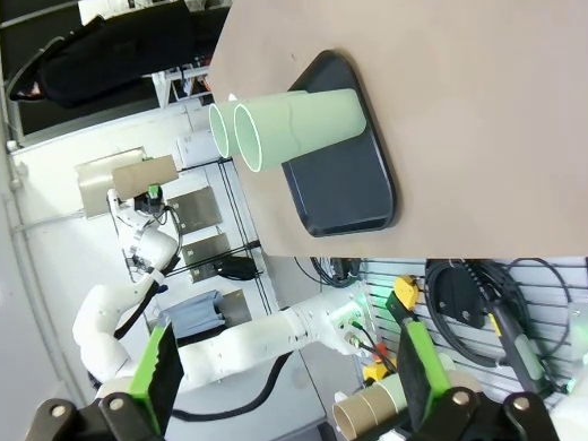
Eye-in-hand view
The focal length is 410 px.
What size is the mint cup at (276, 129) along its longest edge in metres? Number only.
0.167
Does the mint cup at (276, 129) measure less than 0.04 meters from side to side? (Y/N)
N
